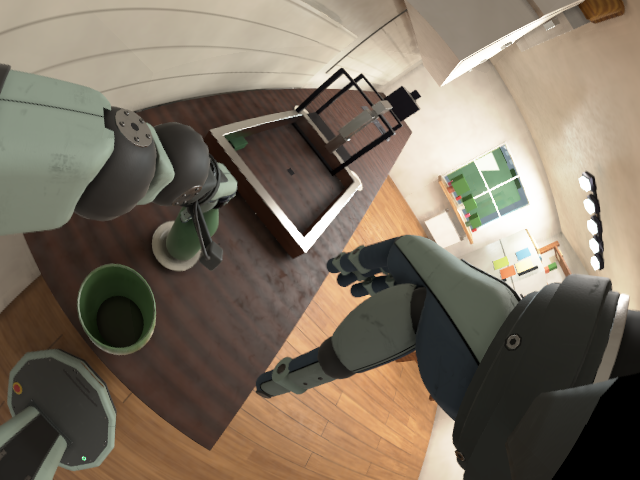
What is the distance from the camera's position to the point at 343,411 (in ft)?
5.333

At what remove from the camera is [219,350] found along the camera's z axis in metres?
0.438

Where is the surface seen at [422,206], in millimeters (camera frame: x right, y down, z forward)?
(1914, -626, 4310)

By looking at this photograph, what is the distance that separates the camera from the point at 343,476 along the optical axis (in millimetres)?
1318

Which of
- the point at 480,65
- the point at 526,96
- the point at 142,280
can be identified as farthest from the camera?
the point at 480,65

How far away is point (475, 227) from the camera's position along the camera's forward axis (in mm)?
3734

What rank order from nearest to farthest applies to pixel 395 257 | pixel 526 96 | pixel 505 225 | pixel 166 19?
1. pixel 395 257
2. pixel 166 19
3. pixel 526 96
4. pixel 505 225

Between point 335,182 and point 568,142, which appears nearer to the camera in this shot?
point 335,182

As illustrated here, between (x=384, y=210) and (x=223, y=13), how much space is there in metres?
3.336

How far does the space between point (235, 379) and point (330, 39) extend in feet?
3.985

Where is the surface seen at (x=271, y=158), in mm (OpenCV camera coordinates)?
(-160, -269, 774)

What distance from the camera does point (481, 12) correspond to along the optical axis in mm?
496

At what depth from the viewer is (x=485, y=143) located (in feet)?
10.509

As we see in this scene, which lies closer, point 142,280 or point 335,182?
point 142,280

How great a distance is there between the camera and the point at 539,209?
3.217 meters

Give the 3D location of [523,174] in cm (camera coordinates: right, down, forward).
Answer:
(348.4, -112.1, 310.8)

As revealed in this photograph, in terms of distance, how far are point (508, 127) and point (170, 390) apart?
15.309 ft

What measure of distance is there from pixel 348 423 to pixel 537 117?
414.9cm

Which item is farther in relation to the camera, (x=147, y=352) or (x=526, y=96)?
(x=526, y=96)

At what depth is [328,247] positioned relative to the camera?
2.646ft

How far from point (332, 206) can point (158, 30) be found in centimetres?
69.8

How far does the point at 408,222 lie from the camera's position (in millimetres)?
4049

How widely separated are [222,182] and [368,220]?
111.43 inches
